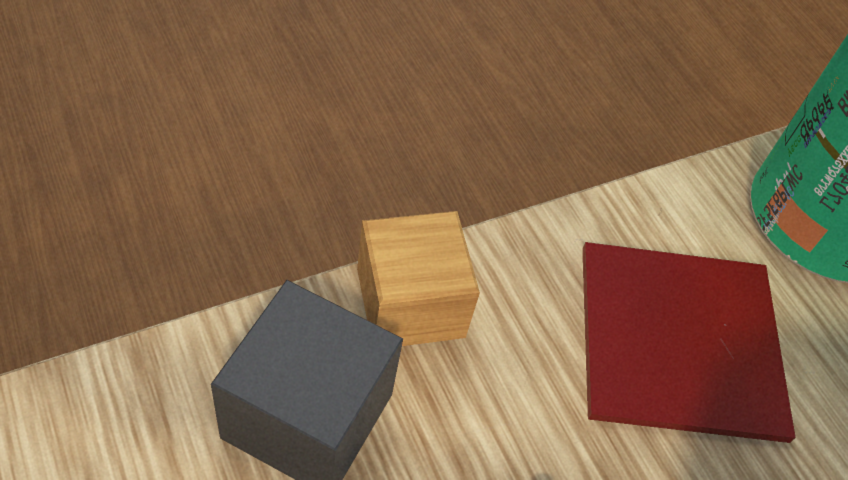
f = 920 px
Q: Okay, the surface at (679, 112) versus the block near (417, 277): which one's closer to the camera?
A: The block near (417, 277).
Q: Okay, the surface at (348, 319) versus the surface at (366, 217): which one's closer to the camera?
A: The surface at (348, 319).
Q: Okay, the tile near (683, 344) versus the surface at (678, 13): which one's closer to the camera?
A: The tile near (683, 344).
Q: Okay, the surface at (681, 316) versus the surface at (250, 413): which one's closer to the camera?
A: The surface at (250, 413).
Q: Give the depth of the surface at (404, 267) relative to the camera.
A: 300 millimetres.
